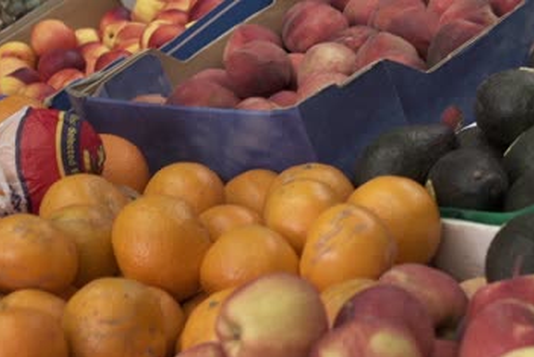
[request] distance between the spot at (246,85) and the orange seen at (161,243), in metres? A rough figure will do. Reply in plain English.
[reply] In the real scene, the spot at (246,85) and the orange seen at (161,243) are separated by 0.42 m, point to point.
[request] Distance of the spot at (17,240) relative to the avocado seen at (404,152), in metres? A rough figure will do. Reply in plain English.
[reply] Going straight from the avocado seen at (404,152) to the spot at (17,240) covers 0.31 m.
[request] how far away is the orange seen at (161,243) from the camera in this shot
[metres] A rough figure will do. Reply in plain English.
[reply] Looking through the camera, the orange seen at (161,243) is about 0.98 m away.
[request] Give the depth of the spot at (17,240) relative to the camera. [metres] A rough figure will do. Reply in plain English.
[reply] The photo places the spot at (17,240) at a depth of 0.97 m.
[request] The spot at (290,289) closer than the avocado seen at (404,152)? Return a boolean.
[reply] true
